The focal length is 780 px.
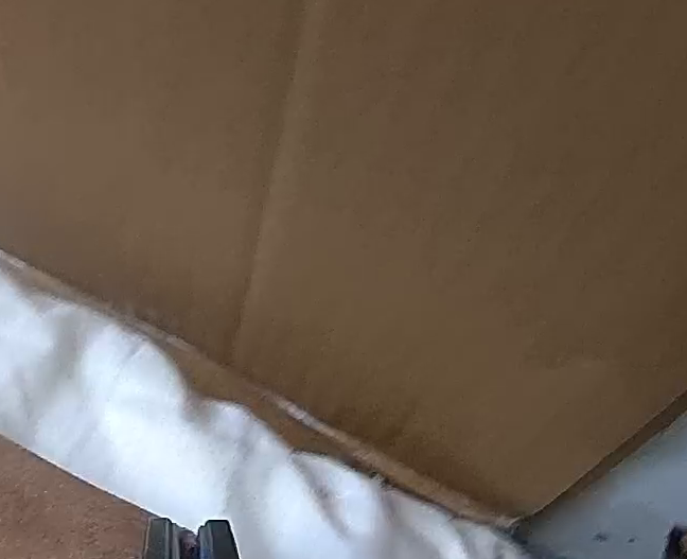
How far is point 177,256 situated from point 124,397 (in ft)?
0.14

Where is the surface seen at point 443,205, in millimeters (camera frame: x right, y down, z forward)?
(22, -16, 168)

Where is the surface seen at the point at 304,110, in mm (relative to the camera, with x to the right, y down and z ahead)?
(-7, -35, 164)

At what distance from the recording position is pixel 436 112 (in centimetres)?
15.4

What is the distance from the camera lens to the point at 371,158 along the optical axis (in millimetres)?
167

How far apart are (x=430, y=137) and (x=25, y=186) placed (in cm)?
12.6

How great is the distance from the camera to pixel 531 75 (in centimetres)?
14.1

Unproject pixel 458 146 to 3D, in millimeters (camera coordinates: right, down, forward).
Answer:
(24, -27, 157)

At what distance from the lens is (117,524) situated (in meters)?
0.17

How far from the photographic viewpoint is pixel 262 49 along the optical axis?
0.16m

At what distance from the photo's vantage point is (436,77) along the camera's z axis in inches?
5.85

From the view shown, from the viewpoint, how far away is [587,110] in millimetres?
141

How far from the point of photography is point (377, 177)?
0.558 feet

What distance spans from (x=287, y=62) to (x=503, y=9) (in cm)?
4.7

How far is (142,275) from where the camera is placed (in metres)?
0.23

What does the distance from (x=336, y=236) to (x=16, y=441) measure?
0.10 m

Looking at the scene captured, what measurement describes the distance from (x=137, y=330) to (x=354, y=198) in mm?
99
